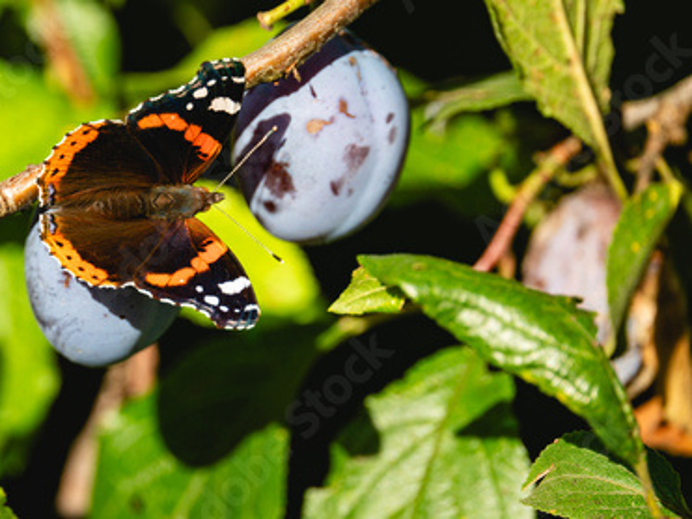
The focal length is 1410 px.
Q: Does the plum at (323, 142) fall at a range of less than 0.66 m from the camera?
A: Yes
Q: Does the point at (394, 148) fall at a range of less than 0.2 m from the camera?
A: No
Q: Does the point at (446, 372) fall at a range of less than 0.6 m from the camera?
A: Yes
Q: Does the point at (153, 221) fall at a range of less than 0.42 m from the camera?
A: Yes
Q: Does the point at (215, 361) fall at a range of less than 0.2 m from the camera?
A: No
